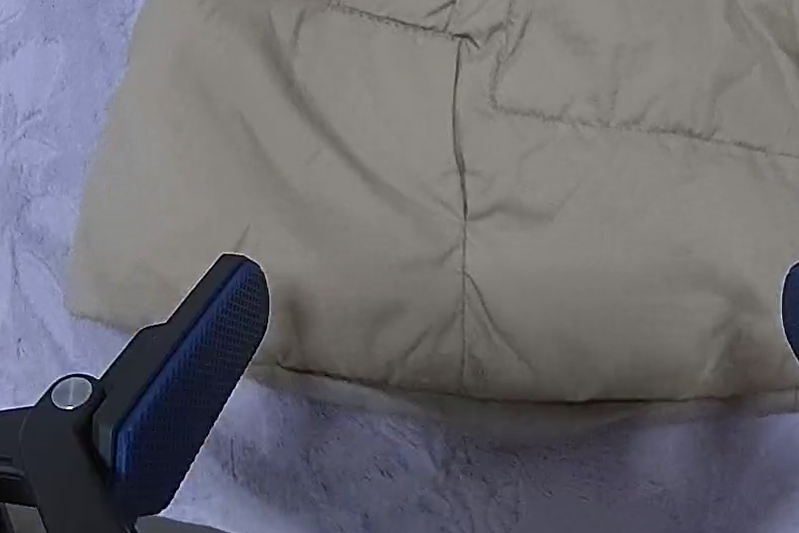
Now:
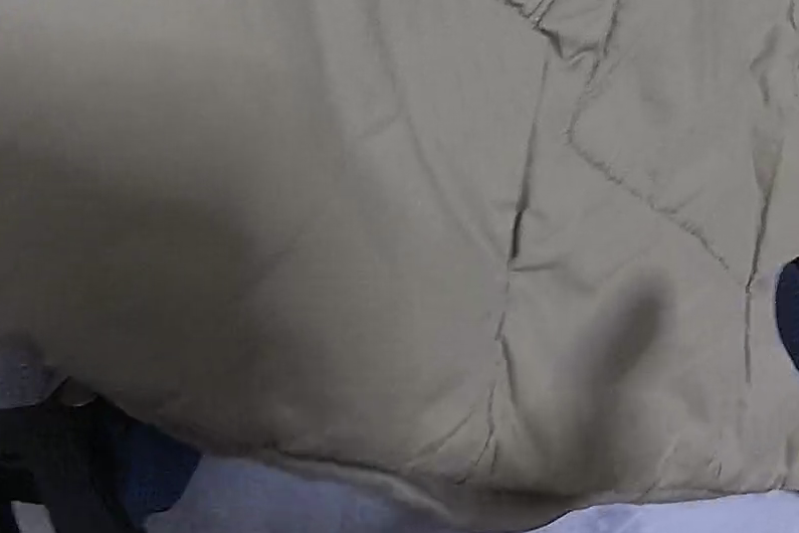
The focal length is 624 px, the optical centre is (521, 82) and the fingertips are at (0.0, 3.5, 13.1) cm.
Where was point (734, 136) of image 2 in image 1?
[702, 26]
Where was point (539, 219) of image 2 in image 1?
[476, 176]
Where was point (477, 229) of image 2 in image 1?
[429, 200]
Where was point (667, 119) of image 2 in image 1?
[591, 48]
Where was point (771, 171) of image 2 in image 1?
[791, 35]
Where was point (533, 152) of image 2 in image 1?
[457, 129]
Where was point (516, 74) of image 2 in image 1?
[435, 79]
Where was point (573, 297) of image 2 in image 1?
[531, 226]
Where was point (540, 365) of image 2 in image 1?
[503, 289]
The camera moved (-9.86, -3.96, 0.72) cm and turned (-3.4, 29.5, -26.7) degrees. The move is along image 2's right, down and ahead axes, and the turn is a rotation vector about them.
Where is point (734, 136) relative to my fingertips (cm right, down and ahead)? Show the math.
Same point in image 1: (702, 26)
Lens distortion: small
Without the rotation = (702, 26) rotated by (3.4, -29.5, 26.7) degrees = (400, 2)
Disparity in x = 400 - 734 = -334 px
Pixels from centre = 400 - 521 = -121 px
Depth = (focal length * move right - pixels from centre * move ahead) / disparity = (624 * (-9.86) - (-121) * 0.72) / (-334) = (-6152.64 - (-87.12)) / (-334) = -6065.52 / (-334) = 18.2 cm
Right of the camera ~ 6.5 cm
Down from the camera ~ 1.6 cm
Offset = (right, down, depth) - fingertips = (6.5, 1.6, 18.2) - (0.0, 3.5, 13.1) = (6.5, -1.9, 5.1) cm
Is that point where the fingertips would close? no
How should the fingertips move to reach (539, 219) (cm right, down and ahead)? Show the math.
Same point in image 1: (476, 176)
Lens distortion: small
Without the rotation = (476, 176) rotated by (3.4, -29.5, 26.7) degrees = (81, 33)
Disparity in x = 81 - 539 = -458 px
Pixels from centre = 81 - 521 = -440 px
Depth = (focal length * move right - pixels from centre * move ahead) / disparity = (624 * (-9.86) - (-440) * 0.72) / (-458) = (-6152.64 - (-316.8)) / (-458) = -5835.84 / (-458) = 12.7 cm
Right of the camera = (x - centre x) * depth / focal length = (539 - 521) * 12.7 / 624 = 0.4 cm
Down from the camera = (y - centre y) * depth / focal length = (219 - 82) * 12.7 / 624 = 2.8 cm
Offset = (right, down, depth) - fingertips = (0.4, 2.8, 12.7) - (0.0, 3.5, 13.1) = (0.4, -0.7, -0.4) cm
Is that point where the fingertips would close? yes
